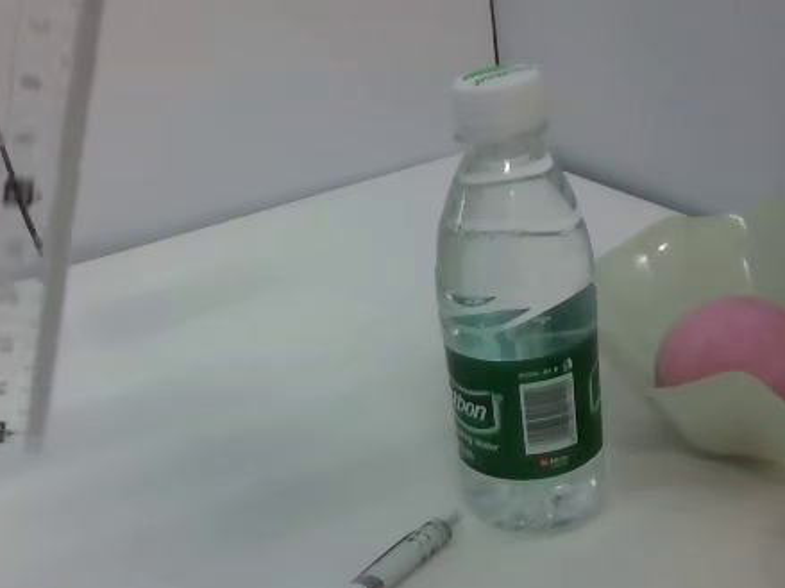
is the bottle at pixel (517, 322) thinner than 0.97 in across no
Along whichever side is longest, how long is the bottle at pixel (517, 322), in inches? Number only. 7.1
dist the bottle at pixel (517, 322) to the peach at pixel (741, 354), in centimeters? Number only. 10.7
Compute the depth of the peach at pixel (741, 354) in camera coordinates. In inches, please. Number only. 17.4
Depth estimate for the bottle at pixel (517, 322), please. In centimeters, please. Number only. 39.7
